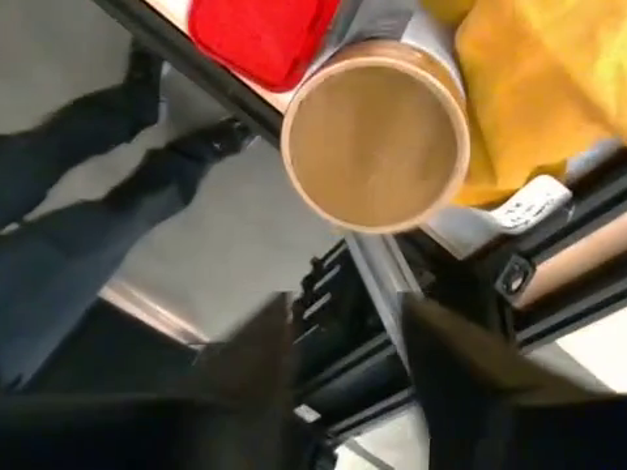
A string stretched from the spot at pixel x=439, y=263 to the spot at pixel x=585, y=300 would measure 9 centimeters.
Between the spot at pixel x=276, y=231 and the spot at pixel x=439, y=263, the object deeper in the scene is the spot at pixel x=276, y=231.
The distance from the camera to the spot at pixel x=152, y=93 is 111 centimeters.
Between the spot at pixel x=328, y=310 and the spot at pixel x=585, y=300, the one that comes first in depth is the spot at pixel x=585, y=300.
